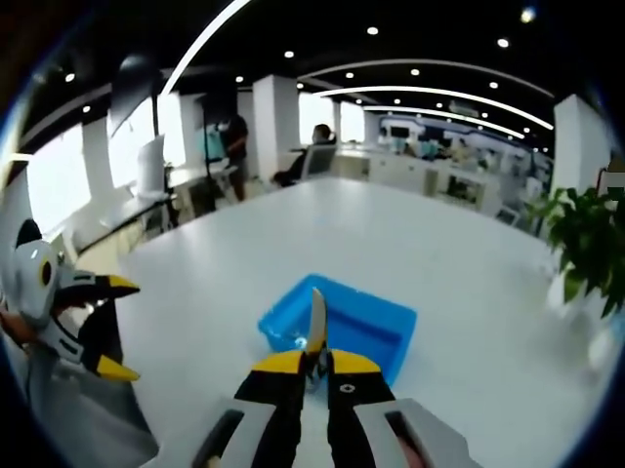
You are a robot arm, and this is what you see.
- Give the depth of the container located at (342, 327) relative to the camera. Tell me briefly.
- Looking through the camera, the container located at (342, 327) is about 287 mm away.
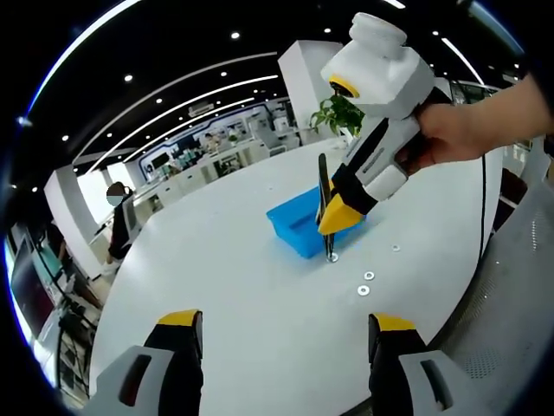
- Give the depth of the spot at pixel (428, 187) relative to the camera. Tell me briefly.
- Looking through the camera, the spot at pixel (428, 187) is about 365 mm away.
